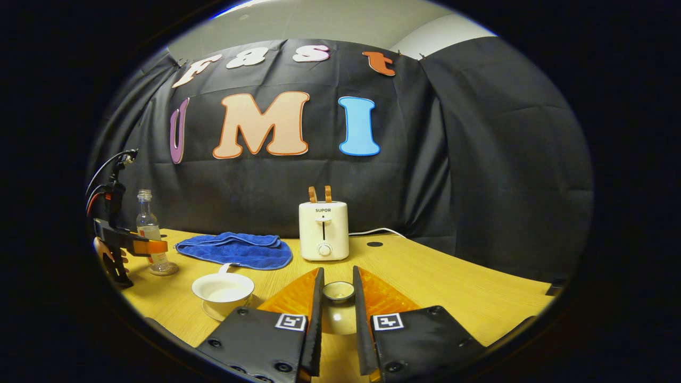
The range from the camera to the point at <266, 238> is 50.9 centimeters.
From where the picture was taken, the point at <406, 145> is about 67.7 centimeters away.
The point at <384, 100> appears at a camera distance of 67.4 centimeters.
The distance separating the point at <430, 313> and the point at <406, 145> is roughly 73.7 centimeters.
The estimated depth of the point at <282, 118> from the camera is 57.9 centimeters.
